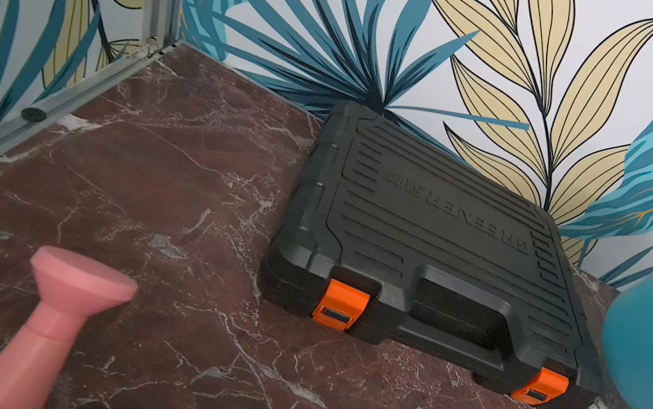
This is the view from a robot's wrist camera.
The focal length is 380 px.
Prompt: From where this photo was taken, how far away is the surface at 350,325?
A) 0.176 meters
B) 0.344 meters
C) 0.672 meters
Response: B

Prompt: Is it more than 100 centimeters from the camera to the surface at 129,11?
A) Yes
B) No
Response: B

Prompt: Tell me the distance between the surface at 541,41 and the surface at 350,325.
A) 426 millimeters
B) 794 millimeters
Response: A

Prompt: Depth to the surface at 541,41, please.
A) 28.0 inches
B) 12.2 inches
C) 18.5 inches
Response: C

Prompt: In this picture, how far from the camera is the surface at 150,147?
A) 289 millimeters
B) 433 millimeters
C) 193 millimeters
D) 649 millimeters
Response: B

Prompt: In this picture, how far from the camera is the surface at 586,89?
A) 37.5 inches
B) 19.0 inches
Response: B

